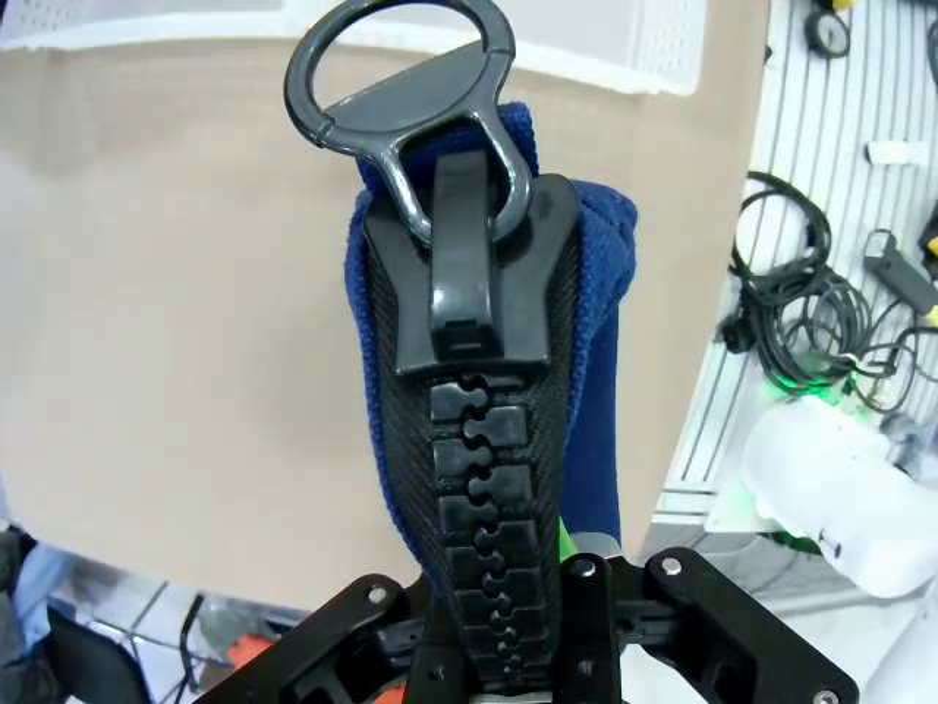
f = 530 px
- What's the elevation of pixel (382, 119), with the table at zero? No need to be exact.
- 25 centimetres.
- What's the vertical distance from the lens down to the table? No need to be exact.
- 34 centimetres.
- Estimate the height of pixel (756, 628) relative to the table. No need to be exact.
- 28 centimetres.
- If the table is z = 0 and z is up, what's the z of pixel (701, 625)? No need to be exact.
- 27 centimetres.
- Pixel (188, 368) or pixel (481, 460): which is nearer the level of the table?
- Pixel (188, 368).
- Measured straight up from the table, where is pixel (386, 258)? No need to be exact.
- 26 centimetres.
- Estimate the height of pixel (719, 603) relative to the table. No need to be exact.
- 27 centimetres.
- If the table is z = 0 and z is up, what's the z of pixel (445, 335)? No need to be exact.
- 27 centimetres.
